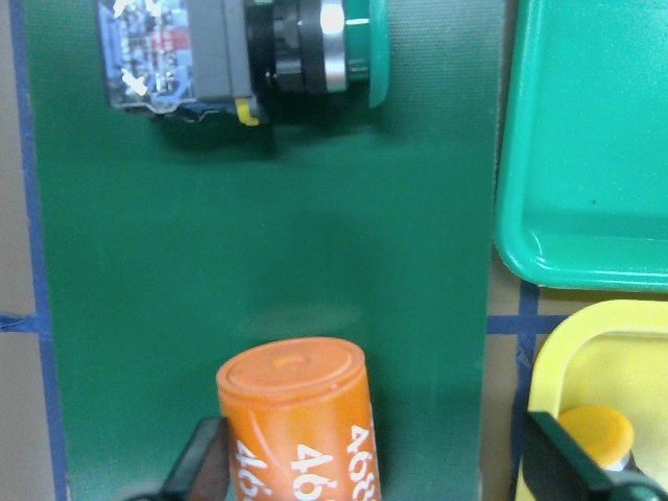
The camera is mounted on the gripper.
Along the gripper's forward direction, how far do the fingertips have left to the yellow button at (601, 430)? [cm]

6.4cm

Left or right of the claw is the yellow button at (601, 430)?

right

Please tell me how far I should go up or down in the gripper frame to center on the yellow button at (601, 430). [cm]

3.4cm down

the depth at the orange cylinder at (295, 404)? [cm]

13.3cm

